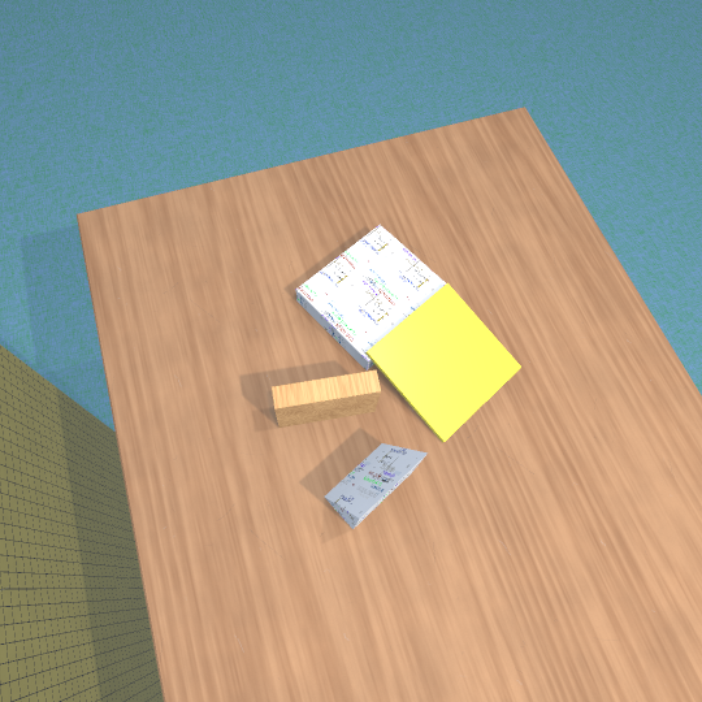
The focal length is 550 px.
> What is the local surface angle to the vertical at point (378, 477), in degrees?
About 24 deg.
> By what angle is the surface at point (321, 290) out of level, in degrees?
About 0 deg.
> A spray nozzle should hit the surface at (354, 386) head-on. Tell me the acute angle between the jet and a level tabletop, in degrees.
About 90 deg.
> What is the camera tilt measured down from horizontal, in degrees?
About 67 deg.
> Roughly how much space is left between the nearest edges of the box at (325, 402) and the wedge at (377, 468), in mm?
About 31 mm.
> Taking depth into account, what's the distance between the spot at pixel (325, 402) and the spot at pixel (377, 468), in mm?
About 73 mm.
